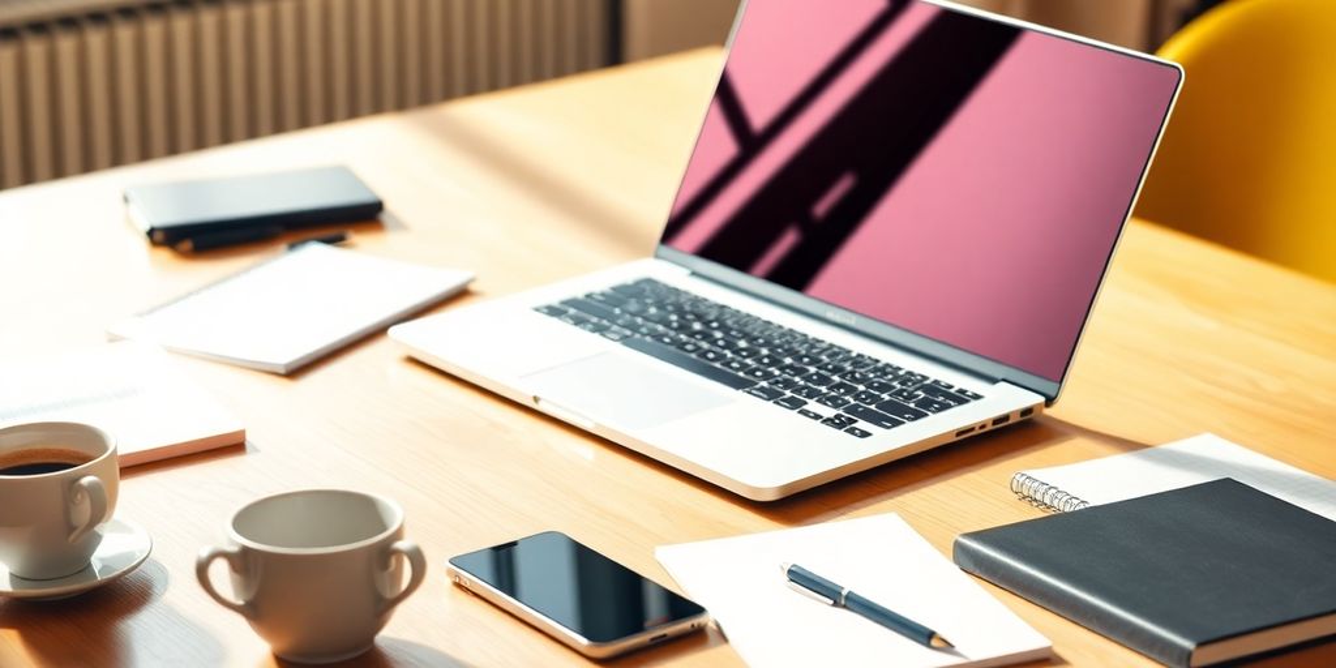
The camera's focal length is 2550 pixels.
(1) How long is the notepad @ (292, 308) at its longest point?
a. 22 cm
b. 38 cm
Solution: a. 22 cm
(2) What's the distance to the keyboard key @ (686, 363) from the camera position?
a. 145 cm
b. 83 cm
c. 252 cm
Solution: a. 145 cm
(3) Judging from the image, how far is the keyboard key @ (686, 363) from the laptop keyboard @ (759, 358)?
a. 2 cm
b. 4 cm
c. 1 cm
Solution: b. 4 cm
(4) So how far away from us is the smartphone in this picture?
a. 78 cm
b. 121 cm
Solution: b. 121 cm
